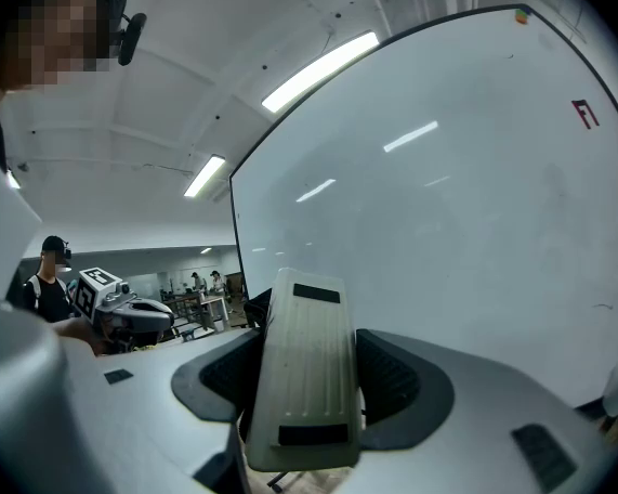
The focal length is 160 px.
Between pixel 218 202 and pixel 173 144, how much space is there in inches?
92.43

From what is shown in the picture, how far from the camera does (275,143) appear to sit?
0.482m

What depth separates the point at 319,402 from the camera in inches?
2.49

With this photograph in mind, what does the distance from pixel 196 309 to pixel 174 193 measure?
3.248 m

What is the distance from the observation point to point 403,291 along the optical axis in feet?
0.893

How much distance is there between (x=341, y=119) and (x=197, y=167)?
161.13 inches

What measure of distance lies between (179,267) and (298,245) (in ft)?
18.939

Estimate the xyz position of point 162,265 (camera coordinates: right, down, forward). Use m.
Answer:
(-4.557, 0.580, 4.071)

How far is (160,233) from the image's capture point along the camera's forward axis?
10.855 ft

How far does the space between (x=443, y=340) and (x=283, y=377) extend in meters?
0.313

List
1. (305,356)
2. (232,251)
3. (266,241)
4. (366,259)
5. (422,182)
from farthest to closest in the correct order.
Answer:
(232,251), (266,241), (366,259), (422,182), (305,356)

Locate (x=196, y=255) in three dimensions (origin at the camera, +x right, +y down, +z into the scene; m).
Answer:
(-3.757, 0.263, 4.820)

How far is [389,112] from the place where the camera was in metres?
0.259

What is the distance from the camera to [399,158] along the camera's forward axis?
0.262 meters

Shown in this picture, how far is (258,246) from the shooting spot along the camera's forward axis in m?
0.565

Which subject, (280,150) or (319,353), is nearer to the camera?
(319,353)

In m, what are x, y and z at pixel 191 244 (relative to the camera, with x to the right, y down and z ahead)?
(-3.274, -0.084, 3.960)

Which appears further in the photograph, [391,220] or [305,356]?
[391,220]

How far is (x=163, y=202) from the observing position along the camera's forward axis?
10.952 feet

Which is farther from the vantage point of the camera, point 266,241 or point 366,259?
point 266,241

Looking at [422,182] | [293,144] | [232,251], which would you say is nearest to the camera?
[422,182]

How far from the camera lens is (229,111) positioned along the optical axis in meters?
2.104

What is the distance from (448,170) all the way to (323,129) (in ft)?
0.984
